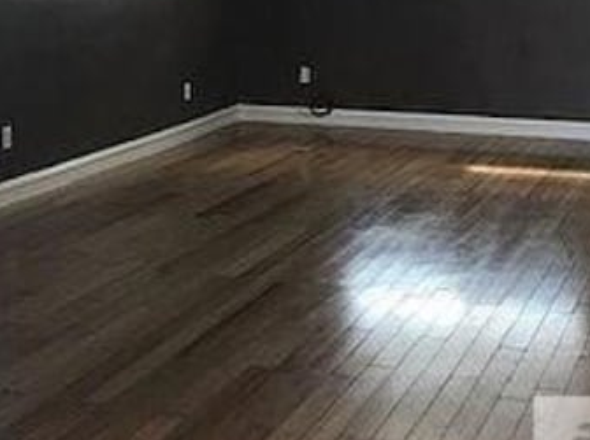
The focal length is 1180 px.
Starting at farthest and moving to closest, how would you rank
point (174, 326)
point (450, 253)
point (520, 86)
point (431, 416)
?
point (520, 86) → point (450, 253) → point (174, 326) → point (431, 416)

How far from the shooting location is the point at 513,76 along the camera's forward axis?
8489 millimetres

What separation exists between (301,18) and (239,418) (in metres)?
5.77

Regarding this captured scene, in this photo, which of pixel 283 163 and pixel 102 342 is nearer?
pixel 102 342

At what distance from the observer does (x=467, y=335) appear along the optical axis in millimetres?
4293

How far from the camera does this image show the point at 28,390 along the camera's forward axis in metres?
3.78

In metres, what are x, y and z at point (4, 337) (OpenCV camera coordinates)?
(-1.03, 0.42, 4.25)

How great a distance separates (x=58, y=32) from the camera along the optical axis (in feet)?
22.0

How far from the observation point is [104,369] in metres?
3.96

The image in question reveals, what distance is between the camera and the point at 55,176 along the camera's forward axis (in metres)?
6.79

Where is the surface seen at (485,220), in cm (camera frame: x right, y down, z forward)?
(97, 0, 601)

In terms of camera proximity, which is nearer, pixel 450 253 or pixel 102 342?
pixel 102 342

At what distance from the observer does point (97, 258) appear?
5.30m

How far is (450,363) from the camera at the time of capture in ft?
13.2

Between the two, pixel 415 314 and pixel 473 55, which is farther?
pixel 473 55

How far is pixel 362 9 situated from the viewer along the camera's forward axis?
877 cm

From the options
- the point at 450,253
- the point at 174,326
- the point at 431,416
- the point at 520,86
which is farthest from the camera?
the point at 520,86

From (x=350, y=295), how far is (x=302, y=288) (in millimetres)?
208

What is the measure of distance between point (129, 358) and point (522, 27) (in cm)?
521

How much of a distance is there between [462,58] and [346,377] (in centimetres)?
510

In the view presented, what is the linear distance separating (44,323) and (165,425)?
1.05 metres

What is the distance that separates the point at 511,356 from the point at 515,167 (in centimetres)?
347

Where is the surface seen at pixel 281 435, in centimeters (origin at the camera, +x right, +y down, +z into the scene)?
(-4, 62, 346)
